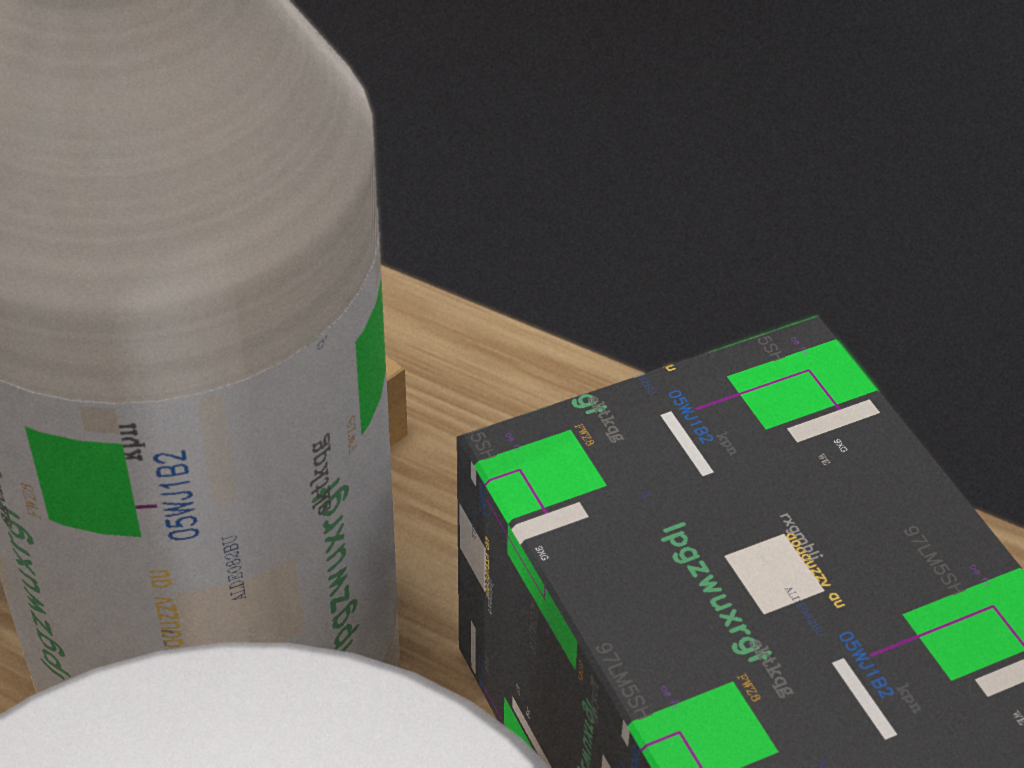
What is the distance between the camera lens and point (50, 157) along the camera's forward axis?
231 millimetres

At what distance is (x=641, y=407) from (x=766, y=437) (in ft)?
0.069

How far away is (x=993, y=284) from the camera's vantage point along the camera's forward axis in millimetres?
1329

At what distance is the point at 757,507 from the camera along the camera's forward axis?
0.296 metres

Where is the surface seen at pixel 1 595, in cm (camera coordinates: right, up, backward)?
(-9.7, -4.0, -35.8)

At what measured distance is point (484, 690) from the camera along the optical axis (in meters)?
0.342

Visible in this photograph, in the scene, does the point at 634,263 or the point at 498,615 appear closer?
the point at 498,615

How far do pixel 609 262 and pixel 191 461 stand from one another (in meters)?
1.089

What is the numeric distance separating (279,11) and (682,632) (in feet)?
0.353

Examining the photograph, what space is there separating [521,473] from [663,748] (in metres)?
0.054

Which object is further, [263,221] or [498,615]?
[498,615]

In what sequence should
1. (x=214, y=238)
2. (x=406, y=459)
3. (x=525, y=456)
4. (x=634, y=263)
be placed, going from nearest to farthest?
(x=214, y=238) → (x=525, y=456) → (x=406, y=459) → (x=634, y=263)

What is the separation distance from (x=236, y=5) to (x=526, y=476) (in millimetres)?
96

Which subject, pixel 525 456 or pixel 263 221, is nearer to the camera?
pixel 263 221

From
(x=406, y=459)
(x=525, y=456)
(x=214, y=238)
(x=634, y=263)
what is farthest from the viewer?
(x=634, y=263)

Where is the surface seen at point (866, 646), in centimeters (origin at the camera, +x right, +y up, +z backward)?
(5.2, -3.9, -27.8)

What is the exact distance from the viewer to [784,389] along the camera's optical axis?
0.314 metres

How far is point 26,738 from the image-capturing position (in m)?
0.176

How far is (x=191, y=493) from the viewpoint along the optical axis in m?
0.265

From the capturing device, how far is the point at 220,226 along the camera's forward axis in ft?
0.780

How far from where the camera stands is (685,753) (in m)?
0.265

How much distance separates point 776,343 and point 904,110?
3.894 feet

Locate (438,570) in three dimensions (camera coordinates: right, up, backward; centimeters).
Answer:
(-1.4, -3.6, -36.3)
